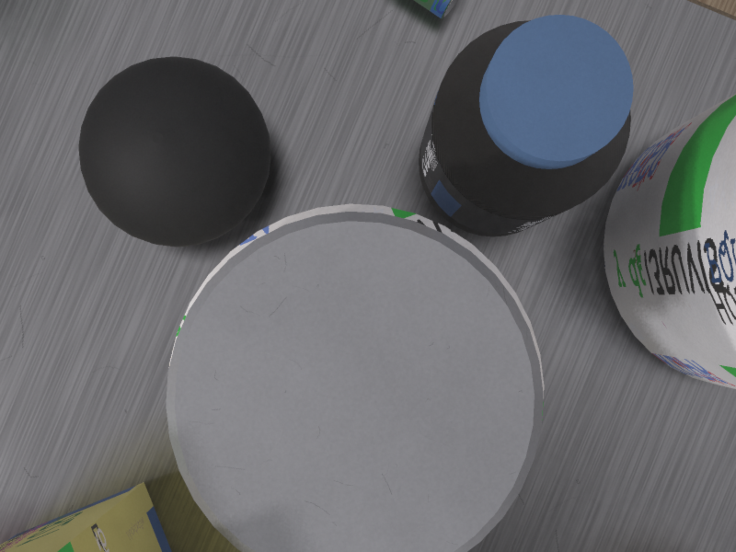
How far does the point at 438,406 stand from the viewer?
0.659ft

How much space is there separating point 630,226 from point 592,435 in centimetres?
7.3

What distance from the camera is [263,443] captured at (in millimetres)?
201

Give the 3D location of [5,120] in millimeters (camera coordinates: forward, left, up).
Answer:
(332, 113, 48)

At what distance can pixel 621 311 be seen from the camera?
32.1 centimetres

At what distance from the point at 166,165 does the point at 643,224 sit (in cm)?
12.6

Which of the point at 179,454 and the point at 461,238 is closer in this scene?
the point at 179,454

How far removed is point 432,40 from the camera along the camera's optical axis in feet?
1.092

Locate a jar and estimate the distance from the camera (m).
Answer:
[355,387], 0.201 m

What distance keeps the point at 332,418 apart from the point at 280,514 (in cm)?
2.1

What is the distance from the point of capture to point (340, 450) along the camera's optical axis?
7.90 inches

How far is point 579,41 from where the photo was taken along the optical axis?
217mm

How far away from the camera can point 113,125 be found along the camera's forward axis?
11.06 inches

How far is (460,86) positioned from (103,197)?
0.106m

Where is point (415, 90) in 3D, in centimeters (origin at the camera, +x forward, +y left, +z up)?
(33.2, -1.5, 5.8)

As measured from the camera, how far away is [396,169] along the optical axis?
332 mm

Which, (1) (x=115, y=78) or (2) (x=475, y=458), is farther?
(1) (x=115, y=78)
